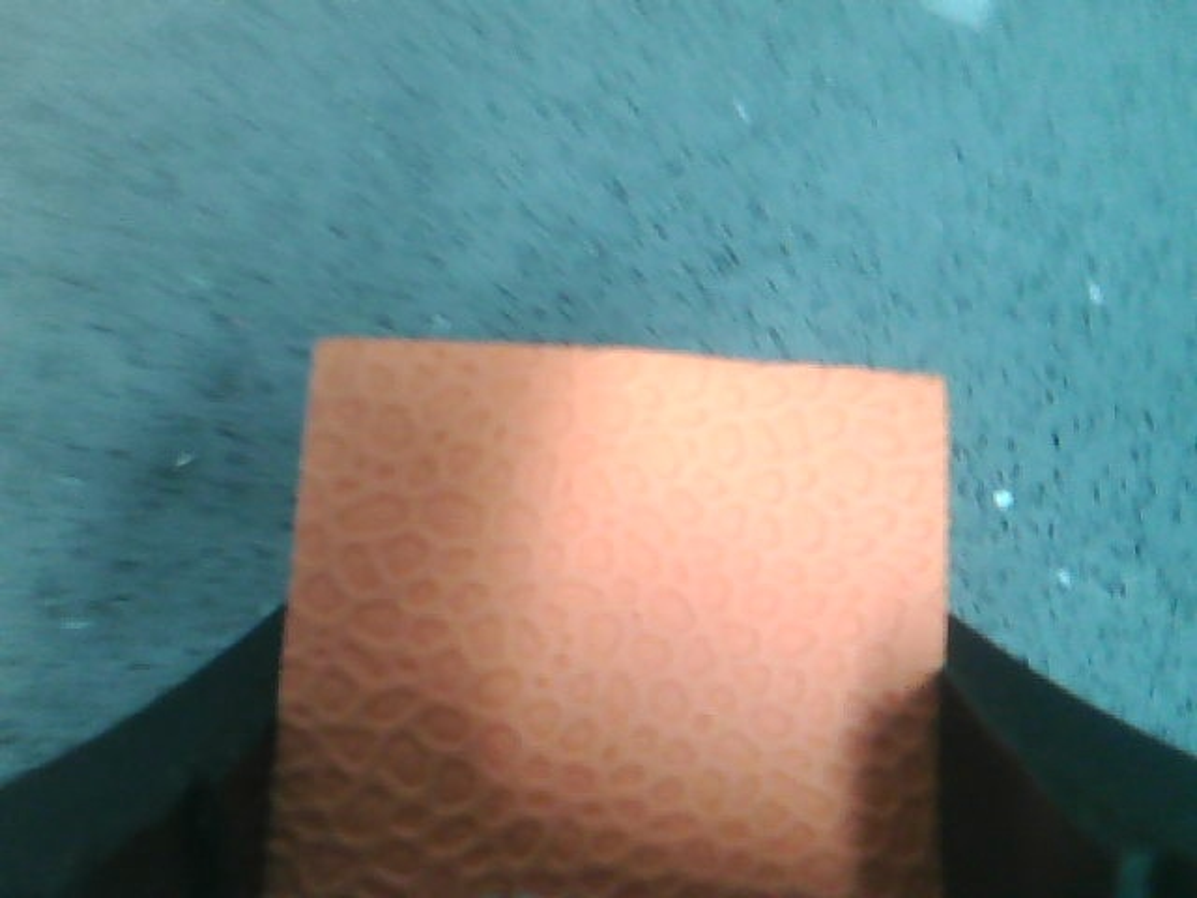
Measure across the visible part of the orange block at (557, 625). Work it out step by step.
Physical size ≈ 6.1 cm
Edges: (289, 617), (945, 637)
Size in pixels = sqrt((945 - 289)^2 + (637 - 617)^2) = 656 px
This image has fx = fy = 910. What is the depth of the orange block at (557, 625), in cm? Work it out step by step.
Depth = focal length * physical size / size in pixels = 910 * 6.1 / 656 = 8.5 cm
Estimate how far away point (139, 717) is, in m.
0.08
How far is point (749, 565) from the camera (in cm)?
8.6
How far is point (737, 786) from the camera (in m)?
0.08
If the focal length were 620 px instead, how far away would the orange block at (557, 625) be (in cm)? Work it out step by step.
Depth = focal length * physical size / size in pixels = 620 * 6.1 / 656 = 5.8 cm
